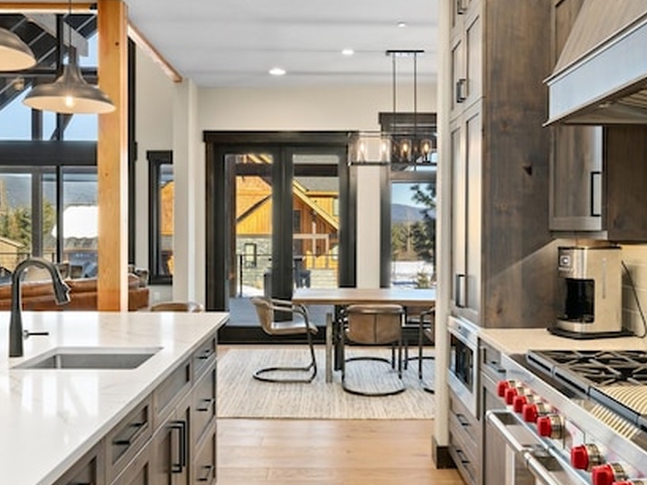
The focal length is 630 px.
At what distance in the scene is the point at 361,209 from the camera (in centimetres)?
760

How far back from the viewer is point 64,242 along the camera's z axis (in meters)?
9.66

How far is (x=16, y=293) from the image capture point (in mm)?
2196

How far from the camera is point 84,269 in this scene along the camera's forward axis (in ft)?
31.8

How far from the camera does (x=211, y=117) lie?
7703mm

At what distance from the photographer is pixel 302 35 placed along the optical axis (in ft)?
18.3

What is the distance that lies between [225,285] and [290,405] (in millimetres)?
3079

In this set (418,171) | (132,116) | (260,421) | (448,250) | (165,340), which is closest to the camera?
(165,340)

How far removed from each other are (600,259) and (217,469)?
2.29 m

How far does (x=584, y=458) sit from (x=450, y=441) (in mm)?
2219

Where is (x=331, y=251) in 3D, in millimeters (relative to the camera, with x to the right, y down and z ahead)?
(100, 118, 7777)

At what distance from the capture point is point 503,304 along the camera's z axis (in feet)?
9.28

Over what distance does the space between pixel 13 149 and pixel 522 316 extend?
28.9 ft

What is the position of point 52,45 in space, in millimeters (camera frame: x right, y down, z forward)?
(-4302, -3146, 10218)

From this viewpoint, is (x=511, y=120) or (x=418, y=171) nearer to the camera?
(x=511, y=120)

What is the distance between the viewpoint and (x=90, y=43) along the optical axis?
10.1 meters

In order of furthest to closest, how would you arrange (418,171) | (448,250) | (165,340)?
(418,171) → (448,250) → (165,340)

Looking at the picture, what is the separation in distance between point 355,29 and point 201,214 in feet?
10.7

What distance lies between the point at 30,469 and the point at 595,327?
2140 mm

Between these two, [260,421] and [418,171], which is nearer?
[260,421]

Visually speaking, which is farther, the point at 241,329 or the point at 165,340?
the point at 241,329

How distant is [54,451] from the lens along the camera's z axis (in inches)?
48.4

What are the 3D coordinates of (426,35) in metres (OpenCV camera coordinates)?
(0.91, -1.83, 5.58)
